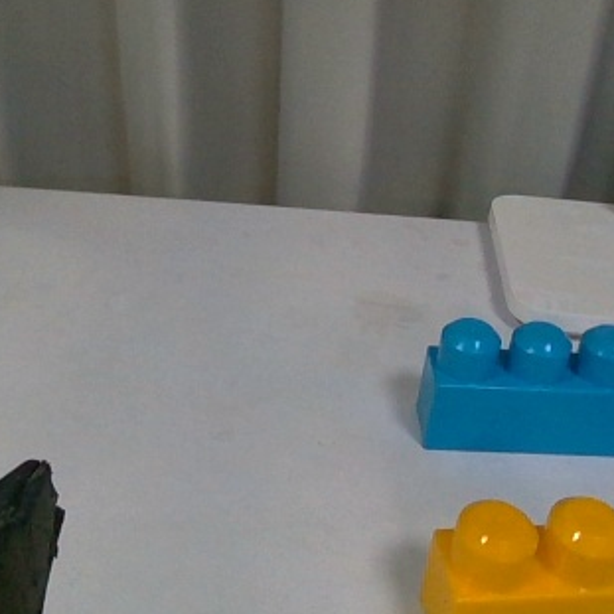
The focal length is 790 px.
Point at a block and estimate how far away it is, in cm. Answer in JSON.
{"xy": [549, 397], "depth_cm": 35.6}
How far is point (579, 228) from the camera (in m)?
0.557
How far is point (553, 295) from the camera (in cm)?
47.2
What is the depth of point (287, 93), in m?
0.605
